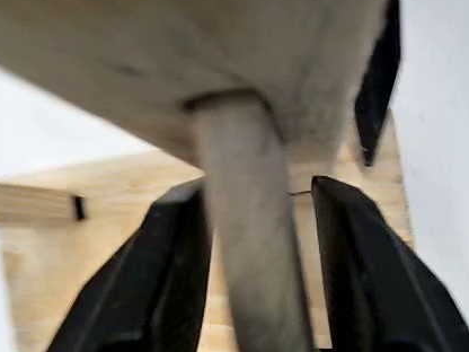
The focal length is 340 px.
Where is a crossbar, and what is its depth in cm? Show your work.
Location: (249, 286)
Endpoints: (221, 255), (297, 238)
Size in pixels = sqrt((297 - 221)^2 + (255 - 238)^2) = 78 px
Physical size: about 1.5 cm
Depth = focal length * physical size / size in pixels = 340 * 1.5 / 78 = 6.5 cm
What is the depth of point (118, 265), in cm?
6.1
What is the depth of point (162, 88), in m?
0.060
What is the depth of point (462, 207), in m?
0.177
